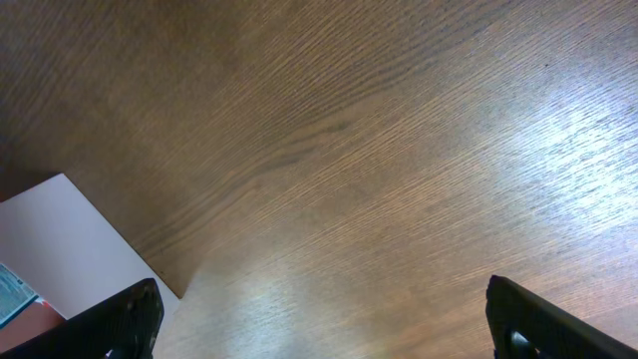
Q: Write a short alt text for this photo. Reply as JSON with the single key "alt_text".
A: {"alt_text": "A brown wood-grain surface with a partly visible white object at the left and black gripper fingertips at the bottom"}
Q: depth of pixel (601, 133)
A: Estimated at 23.0 cm.
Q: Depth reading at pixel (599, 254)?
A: It's about 27.3 cm away.
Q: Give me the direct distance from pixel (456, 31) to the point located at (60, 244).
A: The distance is about 37.3 cm.
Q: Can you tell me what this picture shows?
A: It shows a mostly bare brown wood-grain surface with a bright reflection on the right, part of a white object with teal and reddish areas at the left edge, and two black gripper tips at the bottom.
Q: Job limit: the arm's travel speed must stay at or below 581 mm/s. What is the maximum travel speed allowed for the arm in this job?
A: 581 mm/s
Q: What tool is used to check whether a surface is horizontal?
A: A spirit level
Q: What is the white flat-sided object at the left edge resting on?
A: A brown wood-grain surface
